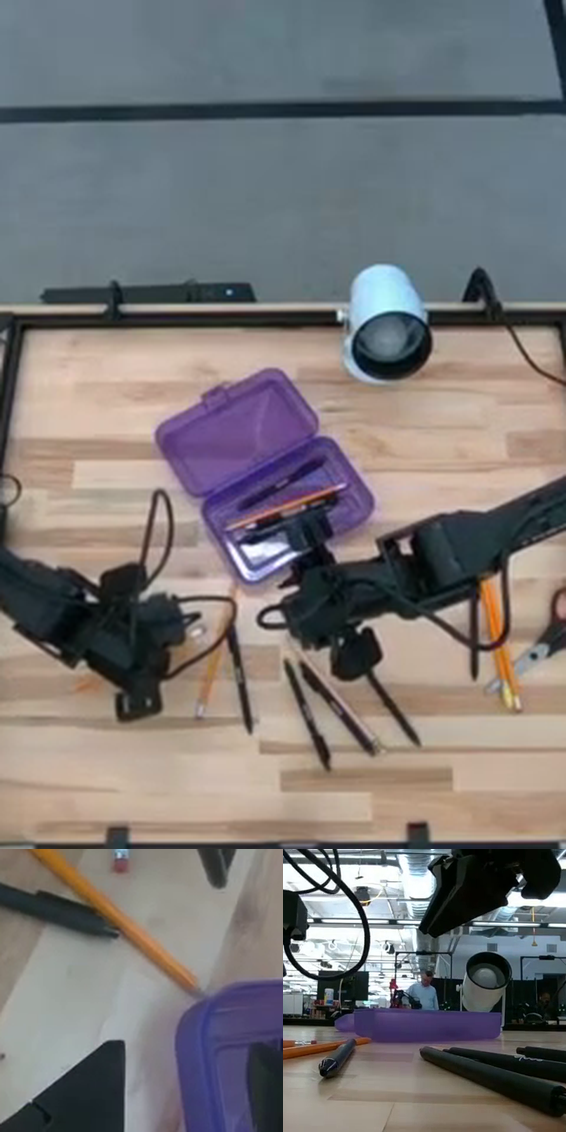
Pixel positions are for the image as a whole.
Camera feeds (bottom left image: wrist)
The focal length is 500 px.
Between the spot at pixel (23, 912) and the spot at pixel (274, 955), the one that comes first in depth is the spot at pixel (23, 912).
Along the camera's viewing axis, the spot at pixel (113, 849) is 10.1 in out.
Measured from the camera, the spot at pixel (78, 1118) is 2.7 in away.
